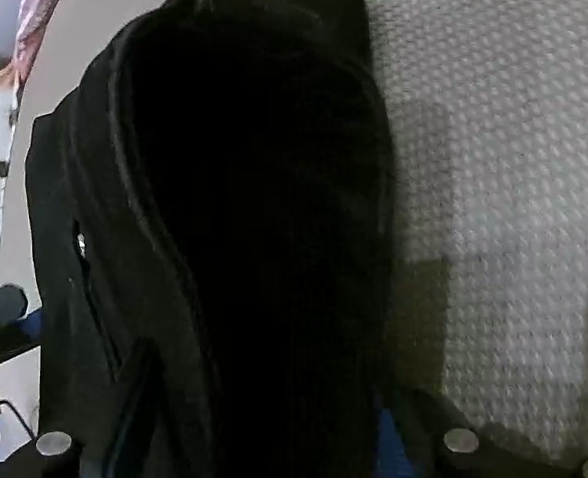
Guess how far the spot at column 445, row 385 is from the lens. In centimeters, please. 10.2 cm
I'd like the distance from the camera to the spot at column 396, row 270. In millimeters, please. 116 mm
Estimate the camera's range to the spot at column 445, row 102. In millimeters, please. 110 mm
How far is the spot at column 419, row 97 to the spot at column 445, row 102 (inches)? 0.3 in
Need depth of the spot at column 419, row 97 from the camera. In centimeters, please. 11.6 cm
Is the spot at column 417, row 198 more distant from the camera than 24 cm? No
